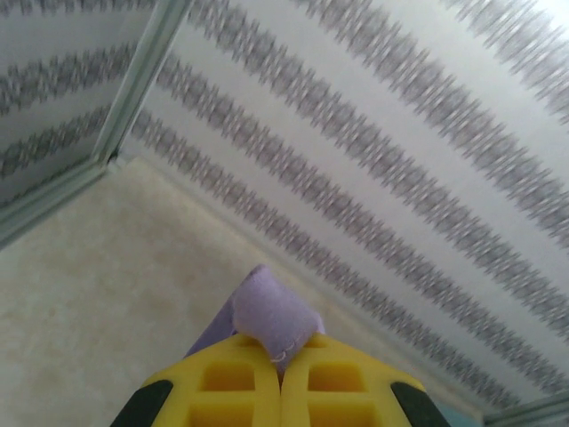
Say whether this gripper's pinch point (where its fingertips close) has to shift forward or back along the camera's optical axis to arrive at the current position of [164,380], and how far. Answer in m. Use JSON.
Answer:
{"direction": "back", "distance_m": 0.030}

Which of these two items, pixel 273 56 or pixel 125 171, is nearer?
pixel 273 56

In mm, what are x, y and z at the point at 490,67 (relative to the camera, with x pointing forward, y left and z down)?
(535, -328, -231)

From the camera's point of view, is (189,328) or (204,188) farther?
(204,188)

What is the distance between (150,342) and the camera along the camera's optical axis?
0.527 m

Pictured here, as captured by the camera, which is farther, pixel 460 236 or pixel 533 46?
pixel 460 236

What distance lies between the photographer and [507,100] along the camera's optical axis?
21.83 inches

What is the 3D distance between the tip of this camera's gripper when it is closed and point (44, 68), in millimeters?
489

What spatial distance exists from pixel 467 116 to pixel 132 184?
24.77 inches

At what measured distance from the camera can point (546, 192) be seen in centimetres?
61.7

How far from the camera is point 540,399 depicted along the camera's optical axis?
881 mm

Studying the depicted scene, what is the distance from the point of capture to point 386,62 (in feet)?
1.851

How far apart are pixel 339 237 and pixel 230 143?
11.90 inches

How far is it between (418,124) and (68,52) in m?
0.539

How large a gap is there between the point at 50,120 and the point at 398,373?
0.599 m

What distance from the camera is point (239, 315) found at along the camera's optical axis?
0.251 ft

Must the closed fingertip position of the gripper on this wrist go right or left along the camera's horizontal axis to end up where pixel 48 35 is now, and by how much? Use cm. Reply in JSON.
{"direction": "left", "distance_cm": 26.2}

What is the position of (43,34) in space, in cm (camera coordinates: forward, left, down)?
(38.6, 26.3, -20.3)

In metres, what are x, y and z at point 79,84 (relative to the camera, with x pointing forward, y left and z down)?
(0.518, 0.298, -0.198)

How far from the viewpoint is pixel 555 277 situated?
69.9 centimetres

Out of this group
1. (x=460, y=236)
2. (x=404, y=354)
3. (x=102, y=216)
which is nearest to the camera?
(x=102, y=216)

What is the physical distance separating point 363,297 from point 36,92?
2.412 ft

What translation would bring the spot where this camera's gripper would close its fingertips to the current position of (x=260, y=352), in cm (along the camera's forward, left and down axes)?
(-1.9, 0.5, -0.5)

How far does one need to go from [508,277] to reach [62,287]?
2.700 feet

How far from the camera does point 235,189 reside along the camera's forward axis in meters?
0.752

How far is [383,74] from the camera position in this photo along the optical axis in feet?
1.884

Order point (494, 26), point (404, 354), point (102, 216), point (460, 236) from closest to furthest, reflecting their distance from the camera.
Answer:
point (494, 26) → point (102, 216) → point (460, 236) → point (404, 354)
